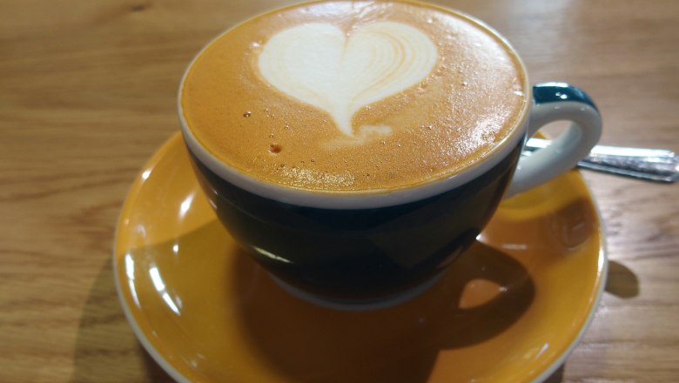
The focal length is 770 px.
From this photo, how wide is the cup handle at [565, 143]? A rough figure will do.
2 cm
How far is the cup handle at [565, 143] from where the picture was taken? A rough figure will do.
24 cm
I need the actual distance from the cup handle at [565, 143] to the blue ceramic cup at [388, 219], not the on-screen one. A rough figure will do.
8 cm
